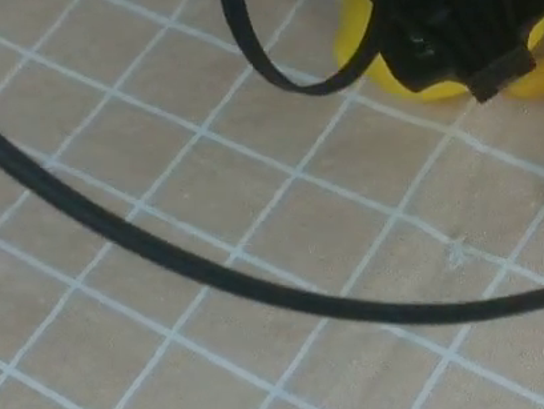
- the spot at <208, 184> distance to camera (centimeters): 48.7
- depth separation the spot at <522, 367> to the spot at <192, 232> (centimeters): 7.6
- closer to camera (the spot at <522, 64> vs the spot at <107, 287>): spot at <522, 64>
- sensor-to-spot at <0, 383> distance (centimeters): 46.3
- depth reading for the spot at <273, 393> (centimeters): 42.4
